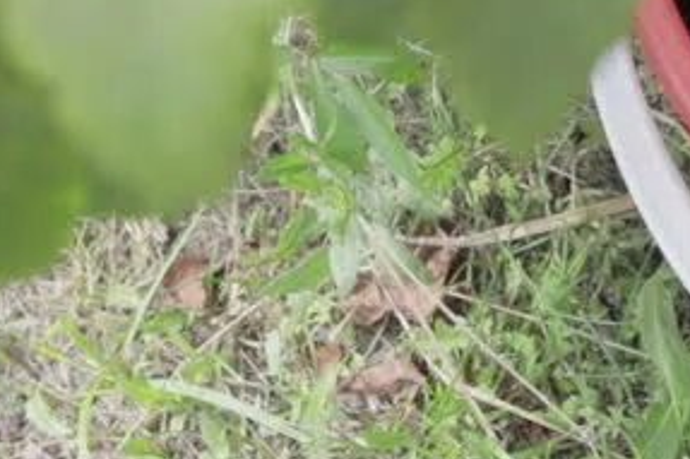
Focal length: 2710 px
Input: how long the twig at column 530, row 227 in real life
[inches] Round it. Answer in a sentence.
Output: My estimate is 3 inches.
